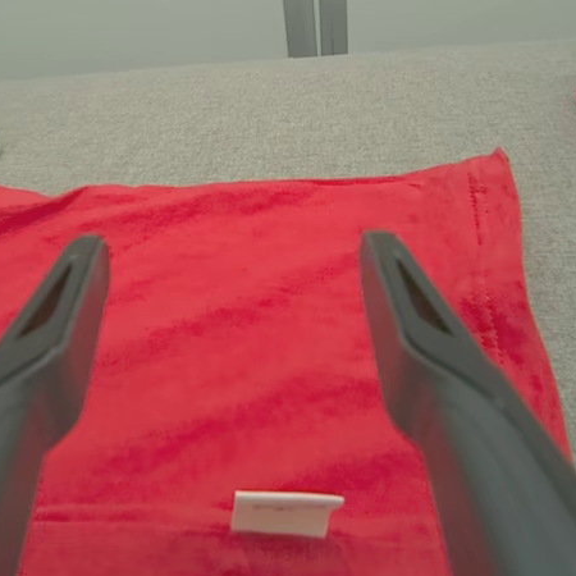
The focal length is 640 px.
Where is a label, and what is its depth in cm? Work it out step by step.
Pixel: (287, 512)
Opposite edges: (233, 509), (330, 517)
Size in pixels = √((330 − 233)² + (517 − 509)²) = 97 px
True size ≈ 2.6 cm
Distance = focal length × true size / size in pixels = 640 × 2.6 / 97 = 17.2 cm
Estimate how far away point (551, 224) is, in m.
0.270
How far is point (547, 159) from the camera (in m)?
0.307
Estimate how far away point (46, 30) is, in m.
0.826
